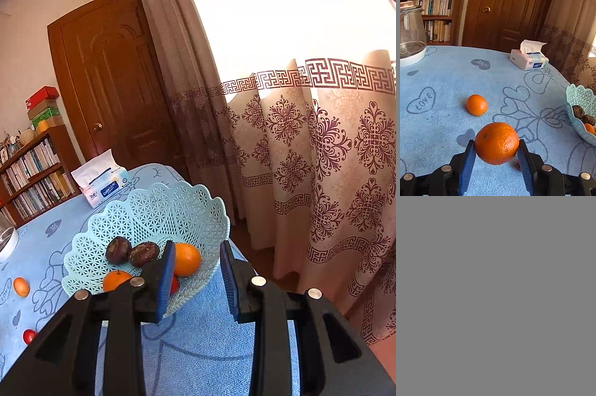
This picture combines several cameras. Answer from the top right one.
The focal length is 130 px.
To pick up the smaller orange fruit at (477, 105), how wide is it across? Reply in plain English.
For the smaller orange fruit at (477, 105), the width is 38 mm.
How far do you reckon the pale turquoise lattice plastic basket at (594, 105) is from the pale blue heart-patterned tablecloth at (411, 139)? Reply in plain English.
The actual distance between the pale turquoise lattice plastic basket at (594, 105) and the pale blue heart-patterned tablecloth at (411, 139) is close to 473 mm.
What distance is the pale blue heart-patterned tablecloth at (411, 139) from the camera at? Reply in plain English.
The pale blue heart-patterned tablecloth at (411, 139) is at a depth of 177 mm.
